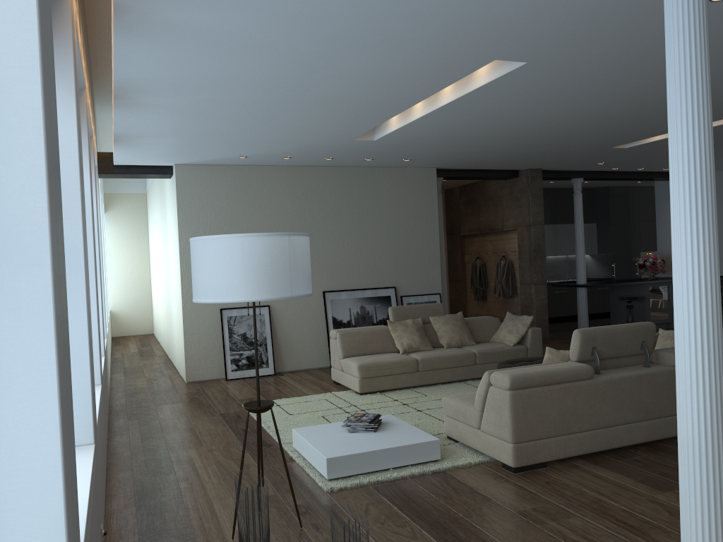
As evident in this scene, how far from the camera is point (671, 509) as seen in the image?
3.69 metres

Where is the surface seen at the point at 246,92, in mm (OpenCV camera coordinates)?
(-957, -1484, 5192)

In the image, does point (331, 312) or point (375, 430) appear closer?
point (375, 430)

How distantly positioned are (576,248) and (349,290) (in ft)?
15.7

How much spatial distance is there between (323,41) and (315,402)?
4.06m

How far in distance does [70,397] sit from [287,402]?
531 cm

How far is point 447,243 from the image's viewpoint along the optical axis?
13.3 metres

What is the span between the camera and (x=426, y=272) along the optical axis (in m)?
9.93

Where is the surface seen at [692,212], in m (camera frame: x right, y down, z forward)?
(1.30, -0.23, 2.45)

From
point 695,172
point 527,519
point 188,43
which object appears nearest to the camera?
point 695,172

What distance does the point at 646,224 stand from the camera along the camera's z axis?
14586 mm

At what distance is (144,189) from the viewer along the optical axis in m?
15.4

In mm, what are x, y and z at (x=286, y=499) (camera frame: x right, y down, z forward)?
(-497, 1510, 4139)

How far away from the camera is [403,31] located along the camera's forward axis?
3.98m

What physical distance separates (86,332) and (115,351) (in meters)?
9.89

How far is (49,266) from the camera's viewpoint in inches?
58.7

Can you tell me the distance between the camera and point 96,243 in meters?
6.61

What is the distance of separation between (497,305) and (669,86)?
9.61 m

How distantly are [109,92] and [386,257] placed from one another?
4519mm

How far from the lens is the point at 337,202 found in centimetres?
938

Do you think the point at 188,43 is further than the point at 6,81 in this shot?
Yes

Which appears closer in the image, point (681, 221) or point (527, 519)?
point (681, 221)

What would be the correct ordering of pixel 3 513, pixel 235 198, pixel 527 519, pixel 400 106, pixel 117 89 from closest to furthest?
pixel 3 513, pixel 527 519, pixel 117 89, pixel 400 106, pixel 235 198
